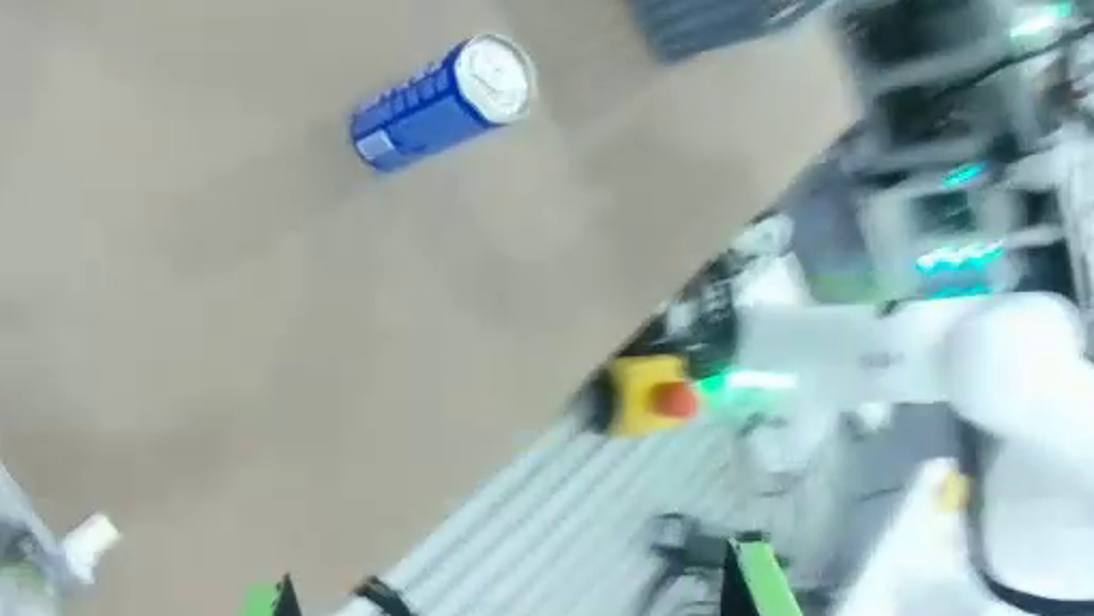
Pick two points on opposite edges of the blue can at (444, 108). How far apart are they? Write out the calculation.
True size ≈ 4.7 cm
Edges: (427, 67), (459, 142)
Apparent size = √((459 - 427)² + (142 - 67)²) = 82 px
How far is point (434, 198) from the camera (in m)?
0.535
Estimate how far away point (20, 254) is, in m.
0.383
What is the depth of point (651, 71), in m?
0.656
